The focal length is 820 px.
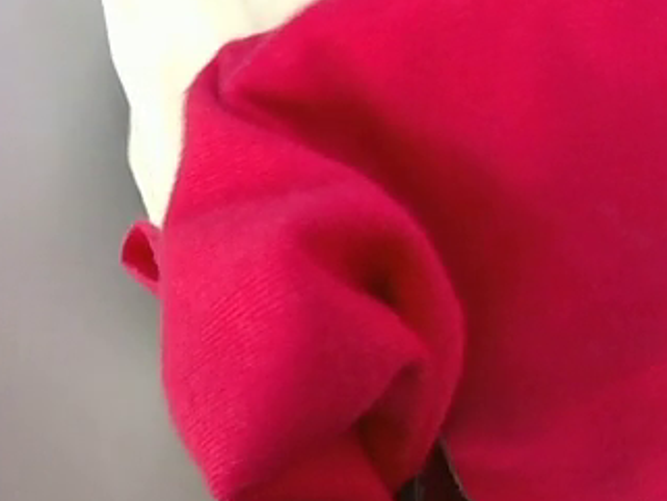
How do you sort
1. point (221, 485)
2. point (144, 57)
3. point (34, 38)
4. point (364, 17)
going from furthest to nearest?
point (34, 38)
point (144, 57)
point (364, 17)
point (221, 485)

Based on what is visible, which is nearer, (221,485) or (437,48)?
(221,485)

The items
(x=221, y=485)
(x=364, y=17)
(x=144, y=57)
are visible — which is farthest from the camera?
(x=144, y=57)

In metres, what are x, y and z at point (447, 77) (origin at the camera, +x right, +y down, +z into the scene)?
(0.018, -0.027, 0.129)

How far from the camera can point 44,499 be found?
0.195 metres

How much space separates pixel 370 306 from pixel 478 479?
6.1 cm

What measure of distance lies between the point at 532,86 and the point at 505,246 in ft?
0.084

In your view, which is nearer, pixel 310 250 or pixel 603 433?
pixel 310 250

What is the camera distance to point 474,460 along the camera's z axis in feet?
0.467

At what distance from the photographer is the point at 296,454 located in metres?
0.091

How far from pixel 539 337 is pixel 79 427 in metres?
0.123

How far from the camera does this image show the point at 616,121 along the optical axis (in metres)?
0.130

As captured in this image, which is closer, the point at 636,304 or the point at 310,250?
the point at 310,250

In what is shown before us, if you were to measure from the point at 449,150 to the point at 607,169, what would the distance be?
0.026m

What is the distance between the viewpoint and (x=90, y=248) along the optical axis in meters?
0.211

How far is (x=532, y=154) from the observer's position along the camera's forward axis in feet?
0.431

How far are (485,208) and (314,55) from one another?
0.036 metres

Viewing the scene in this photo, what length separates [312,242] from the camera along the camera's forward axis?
99 millimetres

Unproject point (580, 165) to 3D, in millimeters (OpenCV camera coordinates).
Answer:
(40, -14, 132)

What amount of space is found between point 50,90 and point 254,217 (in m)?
0.122

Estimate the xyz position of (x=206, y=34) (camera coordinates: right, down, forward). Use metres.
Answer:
(-0.024, -0.042, 0.165)

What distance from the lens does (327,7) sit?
0.127 m

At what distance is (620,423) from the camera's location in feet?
0.461
